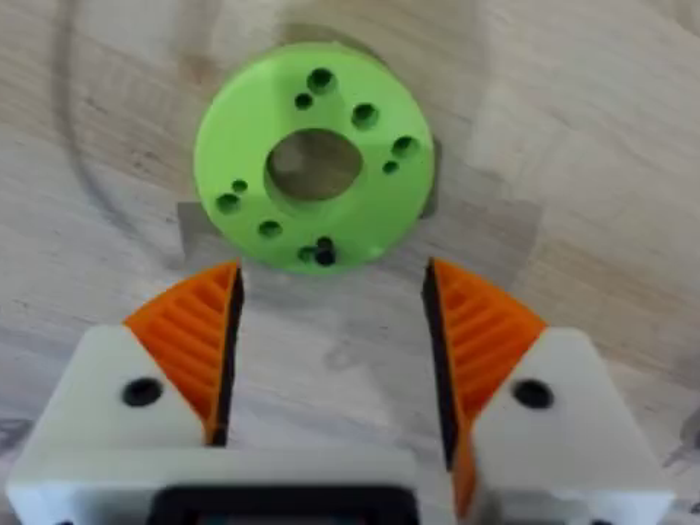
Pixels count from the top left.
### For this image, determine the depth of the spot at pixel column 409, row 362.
277 millimetres or so.

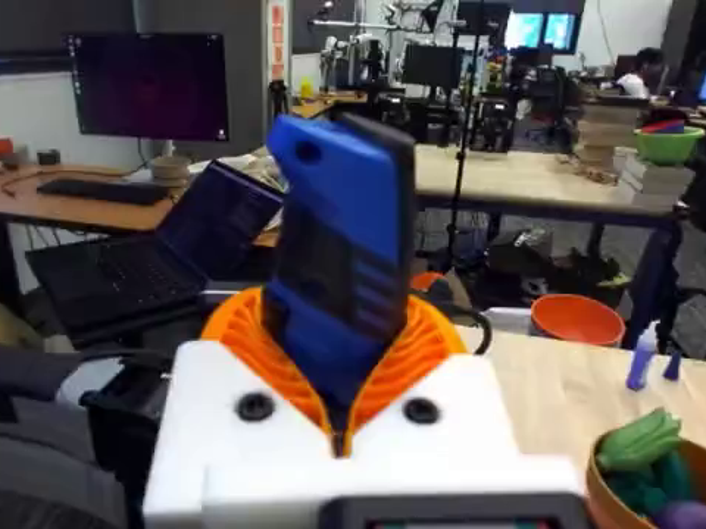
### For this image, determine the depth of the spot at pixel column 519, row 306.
2274 millimetres or so.

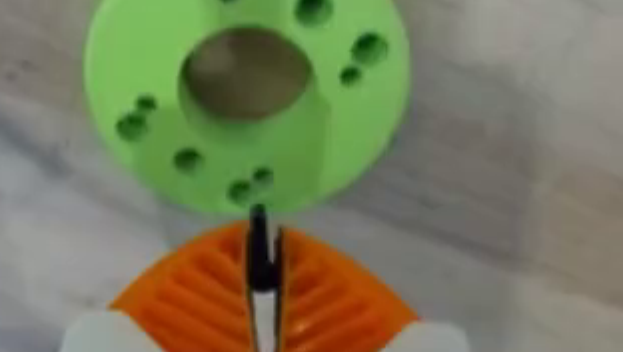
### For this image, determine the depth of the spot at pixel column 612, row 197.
257 millimetres or so.

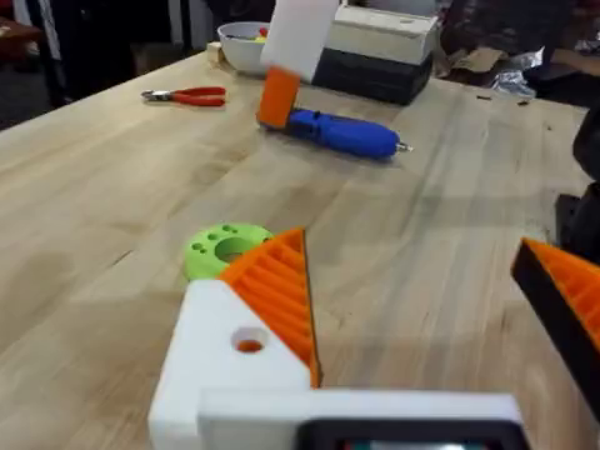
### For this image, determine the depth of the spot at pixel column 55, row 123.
650 millimetres or so.

